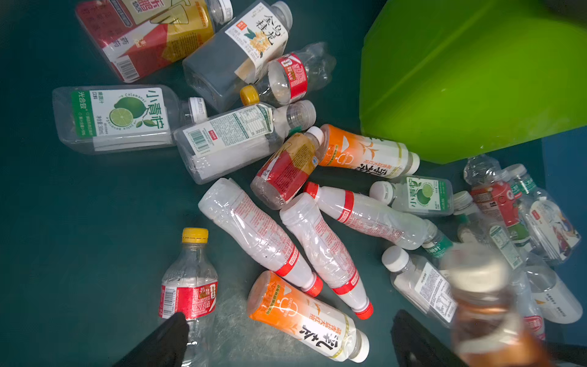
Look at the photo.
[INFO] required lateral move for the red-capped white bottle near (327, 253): Right
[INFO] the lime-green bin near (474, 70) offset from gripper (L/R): 19.8 cm right
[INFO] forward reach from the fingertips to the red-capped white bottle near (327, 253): 15.7 cm
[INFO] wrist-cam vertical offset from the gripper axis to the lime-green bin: 10.4 cm up
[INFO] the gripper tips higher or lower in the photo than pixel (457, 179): Lower
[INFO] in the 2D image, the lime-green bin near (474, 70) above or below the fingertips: Above
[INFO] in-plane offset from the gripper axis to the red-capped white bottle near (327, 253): 5.4 cm right, then 9.8 cm down
